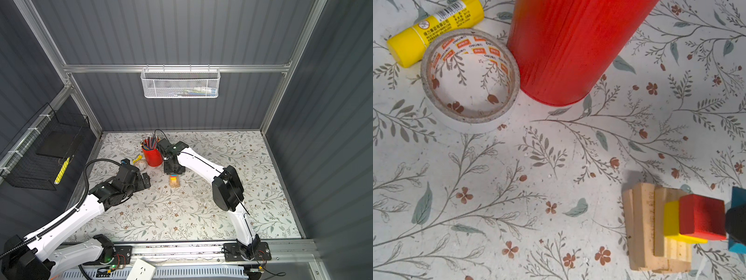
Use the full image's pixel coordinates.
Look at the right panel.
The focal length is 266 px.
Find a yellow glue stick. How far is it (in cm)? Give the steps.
Position in the image: (434, 28)
Opposite edges: (393, 56), (481, 5)
Size in the image = sqrt((481 - 393)^2 + (56 - 5)^2) = 102 px
Physical size ≈ 9.9 cm
Depth = focal length * physical size / size in the image = 266 * 9.9 / 102 = 25.8 cm
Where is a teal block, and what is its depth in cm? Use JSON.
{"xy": [742, 204], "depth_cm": 17.0}
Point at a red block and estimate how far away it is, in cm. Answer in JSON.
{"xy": [702, 215], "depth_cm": 20.7}
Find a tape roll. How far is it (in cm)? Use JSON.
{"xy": [470, 79], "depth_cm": 27.1}
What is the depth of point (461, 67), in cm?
27.1
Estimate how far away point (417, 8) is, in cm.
27.4
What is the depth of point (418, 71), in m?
0.259
